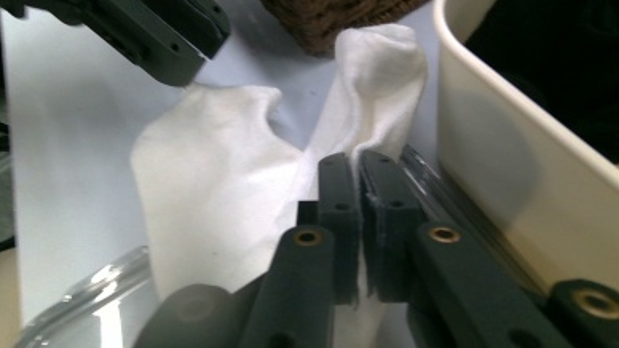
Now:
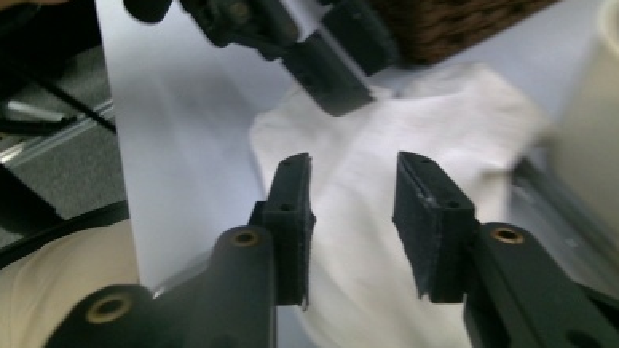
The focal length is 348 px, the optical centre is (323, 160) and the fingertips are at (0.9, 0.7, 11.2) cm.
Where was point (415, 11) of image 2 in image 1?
[297, 1]
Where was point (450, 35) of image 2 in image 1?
[343, 25]
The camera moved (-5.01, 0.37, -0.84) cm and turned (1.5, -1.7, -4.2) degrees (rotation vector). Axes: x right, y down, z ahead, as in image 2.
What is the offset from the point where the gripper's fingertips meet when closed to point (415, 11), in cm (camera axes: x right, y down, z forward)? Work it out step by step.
In image 1: (297, 1)
Lens distortion: small
Corrected for the turn = (297, 1) rotated by (-1.5, 1.7, 4.2) degrees = (319, 11)
Parallax in x = 319 - 415 = -96 px
Pixels from centre = 319 - 323 = -4 px
Depth = (focal length × move right - pixels from centre × move ahead) / parallax = (348 × (-5.01) - (-4) × (-0.84)) / (-96) = (-1743.48 - 3.36) / (-96) = -1746.84 / (-96) = 18.2 cm
Right of the camera = (x - centre x) × depth / focal length = (415 - 323) × 18.2 / 348 = 4.8 cm
Down from the camera = (y - centre y) × depth / focal length = (11 - 160) × 18.2 / 348 = -7.8 cm
From the fingertips = (right, down, depth) - fingertips = (4.8, -7.8, 18.2) - (0.9, 0.7, 11.2) = (3.9, -8.5, 7.0) cm
Would closing now pinch that exact spot? no
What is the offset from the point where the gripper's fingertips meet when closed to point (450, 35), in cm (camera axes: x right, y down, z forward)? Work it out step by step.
In image 1: (343, 25)
Lens distortion: small
Corrected for the turn = (343, 25) rotated by (-1.5, 1.7, 4.2) degrees = (363, 37)
Parallax in x = 363 - 450 = -87 px
Pixels from centre = 363 - 323 = 40 px
Depth = (focal length × move right - pixels from centre × move ahead) / parallax = (348 × (-5.01) - 40 × (-0.84)) / (-87) = (-1743.48 - (-33.6)) / (-87) = -1709.88 / (-87) = 19.7 cm
Right of the camera = (x - centre x) × depth / focal length = (450 - 323) × 19.7 / 348 = 7.2 cm
Down from the camera = (y - centre y) × depth / focal length = (35 - 160) × 19.7 / 348 = -7.1 cm
From the fingertips = (right, down, depth) - fingertips = (7.2, -7.1, 19.7) - (0.9, 0.7, 11.2) = (6.3, -7.8, 8.5) cm
Would closing now pinch that exact spot? no
